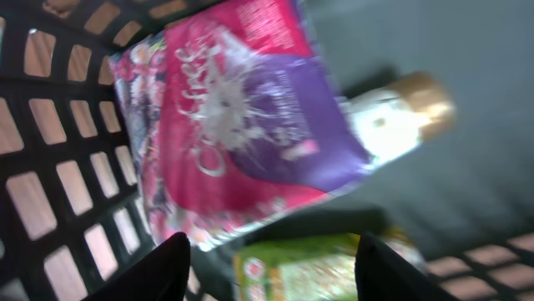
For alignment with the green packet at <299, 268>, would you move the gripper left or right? right
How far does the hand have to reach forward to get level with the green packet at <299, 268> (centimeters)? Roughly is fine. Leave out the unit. 6
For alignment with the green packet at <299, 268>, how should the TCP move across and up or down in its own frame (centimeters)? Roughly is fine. 2 right / 8 down
